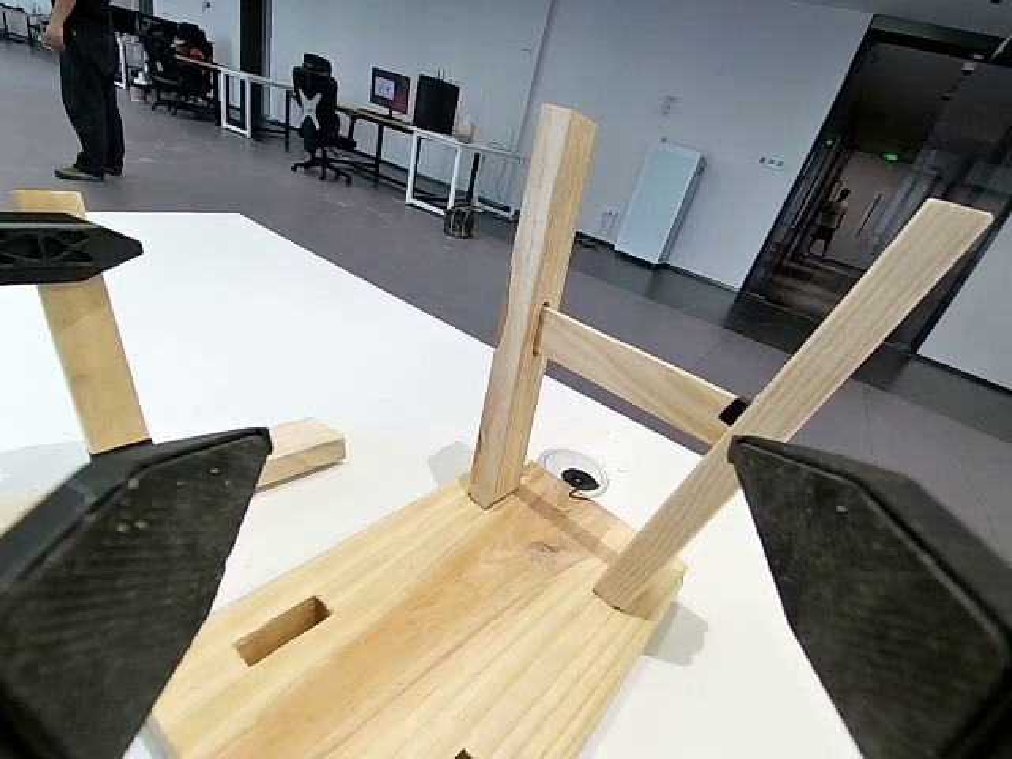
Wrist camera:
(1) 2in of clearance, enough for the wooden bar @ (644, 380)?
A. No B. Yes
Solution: B
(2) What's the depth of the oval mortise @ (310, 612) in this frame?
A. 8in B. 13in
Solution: A
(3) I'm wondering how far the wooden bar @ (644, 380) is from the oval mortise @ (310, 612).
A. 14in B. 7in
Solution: B
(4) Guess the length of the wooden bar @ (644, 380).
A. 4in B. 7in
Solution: A
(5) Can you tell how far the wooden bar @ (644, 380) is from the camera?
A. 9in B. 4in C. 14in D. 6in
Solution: A
